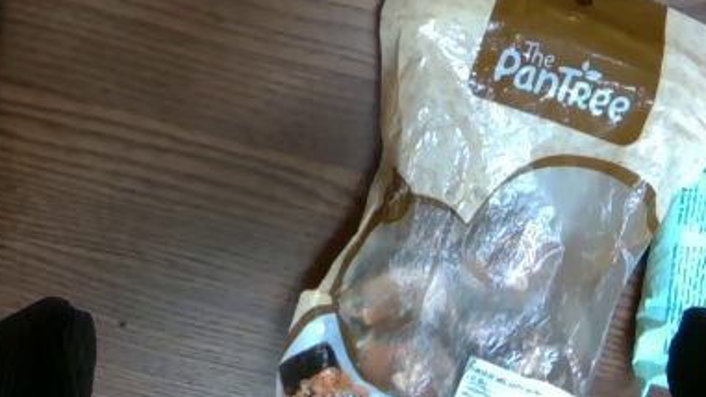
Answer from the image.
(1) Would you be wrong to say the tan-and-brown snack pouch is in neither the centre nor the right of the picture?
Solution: Yes.
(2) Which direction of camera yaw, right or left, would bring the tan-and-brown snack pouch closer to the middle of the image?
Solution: Right.
